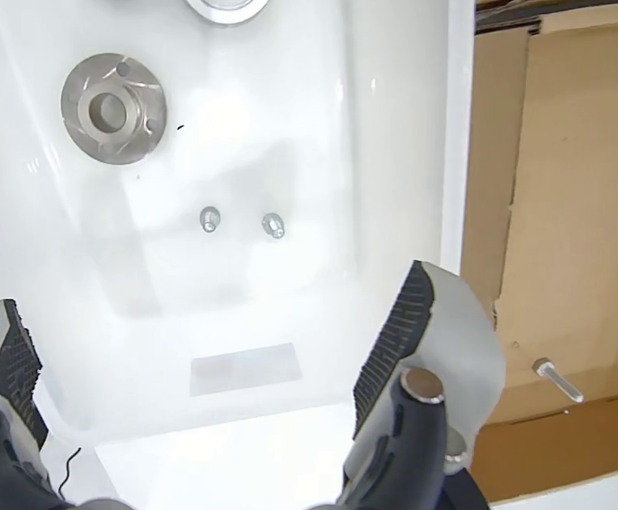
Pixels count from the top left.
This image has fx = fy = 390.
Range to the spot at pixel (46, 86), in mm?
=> That's 184 mm.
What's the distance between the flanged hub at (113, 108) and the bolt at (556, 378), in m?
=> ~0.368 m
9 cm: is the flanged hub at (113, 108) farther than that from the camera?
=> yep
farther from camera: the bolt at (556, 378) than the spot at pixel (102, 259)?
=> yep
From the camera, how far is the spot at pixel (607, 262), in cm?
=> Somewhere near 32.0 cm.
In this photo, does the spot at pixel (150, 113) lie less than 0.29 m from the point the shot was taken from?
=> yep
